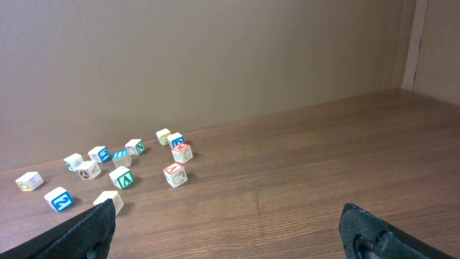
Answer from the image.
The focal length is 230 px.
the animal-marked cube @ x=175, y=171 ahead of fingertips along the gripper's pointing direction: 28 cm.
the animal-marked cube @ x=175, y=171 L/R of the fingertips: Left.
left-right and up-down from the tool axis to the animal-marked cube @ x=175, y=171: Left: 10 cm, down: 17 cm.
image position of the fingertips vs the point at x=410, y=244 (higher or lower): Higher.
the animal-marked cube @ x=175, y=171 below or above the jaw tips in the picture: Above.
